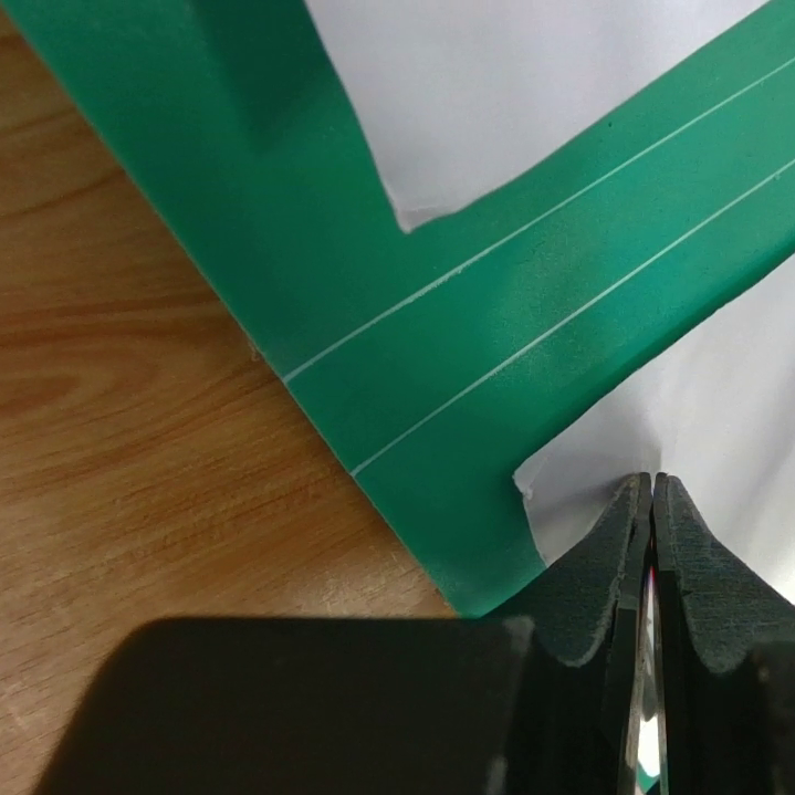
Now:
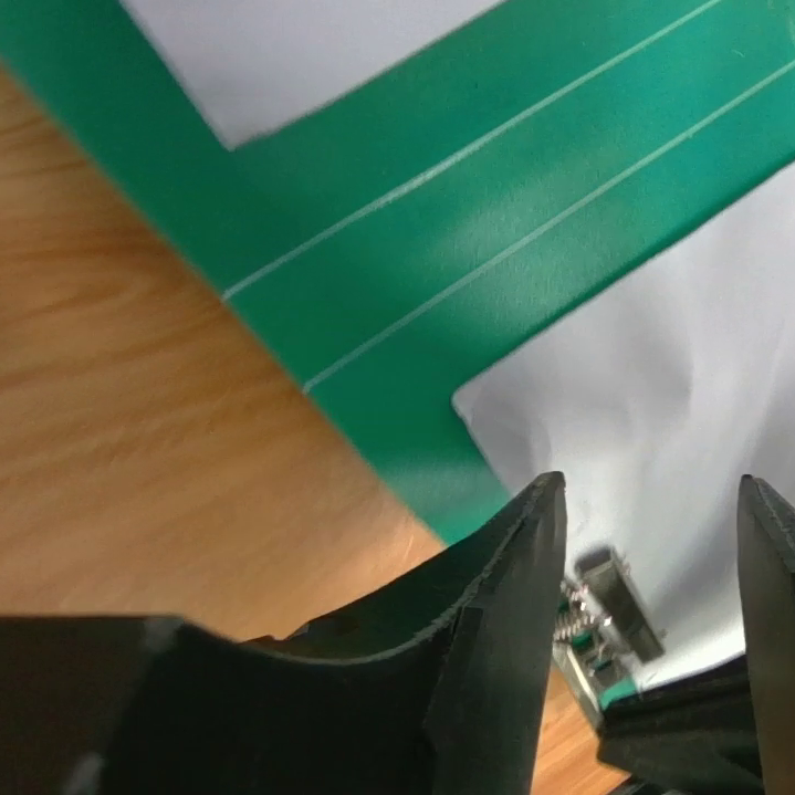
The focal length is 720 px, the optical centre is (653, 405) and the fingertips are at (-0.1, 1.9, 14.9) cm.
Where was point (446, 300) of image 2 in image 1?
[513, 366]
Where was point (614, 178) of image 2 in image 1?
[700, 224]
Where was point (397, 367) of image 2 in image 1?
[454, 448]
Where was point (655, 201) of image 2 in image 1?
[731, 249]
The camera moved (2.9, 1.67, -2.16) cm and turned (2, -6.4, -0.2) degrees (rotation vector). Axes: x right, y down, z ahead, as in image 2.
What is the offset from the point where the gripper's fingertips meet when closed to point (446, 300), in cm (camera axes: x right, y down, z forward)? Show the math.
Match in image 1: (513, 366)
Lens distortion: small
Without the rotation = (513, 366) rotated by (-2, 6.4, 0.2) degrees = (595, 391)
Disparity in x = 595 - 446 = 149 px
Pixels from centre = 595 - 653 = -58 px
Depth = (focal length × move right - pixels from centre × move ahead) / disparity = (720 × 2.9 - (-58) × (-2.16)) / 149 = (2088 - 125.28) / 149 = 1962.72 / 149 = 13.2 cm
Right of the camera = (x - centre x) × depth / focal length = (446 - 653) × 13.2 / 720 = -3.8 cm
Down from the camera = (y - centre y) × depth / focal length = (300 - 405) × 13.2 / 720 = -1.9 cm
From the fingertips = (right, down, depth) - fingertips = (-3.8, -1.9, 13.2) - (-0.1, 1.9, 14.9) = (-3.7, -3.8, -1.7) cm
Would closing now pinch that exact spot? no
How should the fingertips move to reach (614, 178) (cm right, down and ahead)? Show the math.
Match in image 1: (700, 224)
Lens distortion: small
Without the rotation = (700, 224) rotated by (-2, 6.4, 0.2) degrees = (782, 249)
Disparity in x = 782 - 614 = 168 px
Pixels from centre = 782 - 653 = 129 px
Depth = (focal length × move right - pixels from centre × move ahead) / disparity = (720 × 2.9 - 129 × (-2.16)) / 168 = (2088 - (-278.64)) / 168 = 2366.64 / 168 = 14.1 cm
Right of the camera = (x - centre x) × depth / focal length = (614 - 653) × 14.1 / 720 = -0.8 cm
Down from the camera = (y - centre y) × depth / focal length = (178 - 405) × 14.1 / 720 = -4.4 cm
From the fingertips = (right, down, depth) - fingertips = (-0.8, -4.4, 14.1) - (-0.1, 1.9, 14.9) = (-0.7, -6.3, -0.8) cm
Would closing now pinch that exact spot? no
